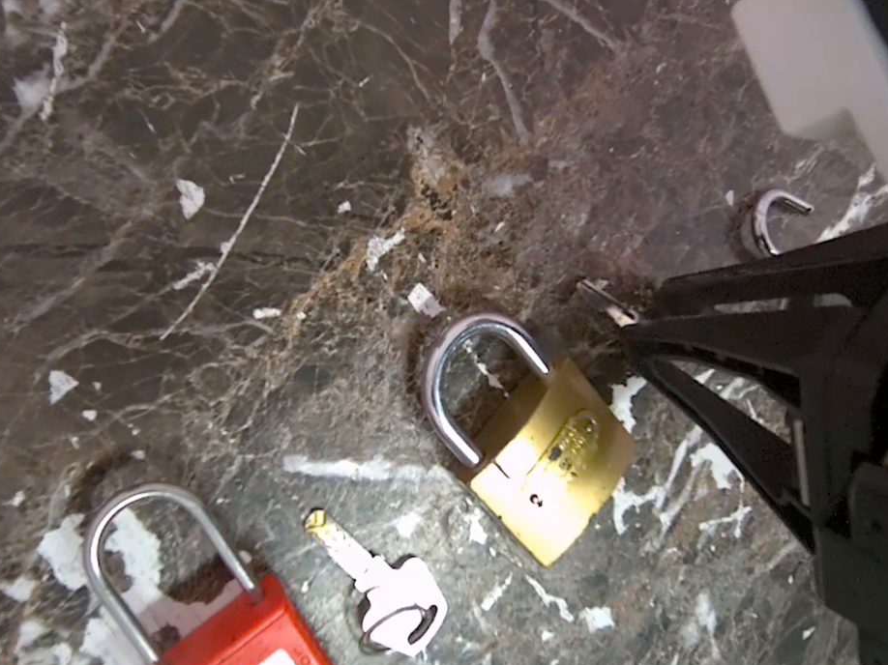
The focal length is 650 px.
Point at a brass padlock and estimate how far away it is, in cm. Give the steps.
Location: (550, 456)
Edges: (465, 478), (581, 372)
Size in pixels = sqrt((581 - 465)^2 + (478 - 372)^2) = 157 px
Physical size: about 4.6 cm
Depth = focal length * physical size / size in pixels = 650 * 4.6 / 157 = 19.0 cm
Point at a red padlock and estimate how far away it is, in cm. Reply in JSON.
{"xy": [253, 642], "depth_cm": 15.8}
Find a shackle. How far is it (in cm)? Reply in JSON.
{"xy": [144, 493], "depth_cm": 15.4}
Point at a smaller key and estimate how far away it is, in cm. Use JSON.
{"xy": [402, 618], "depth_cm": 19.2}
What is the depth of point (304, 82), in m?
0.171
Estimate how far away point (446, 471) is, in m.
0.198
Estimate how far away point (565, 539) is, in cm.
19.7
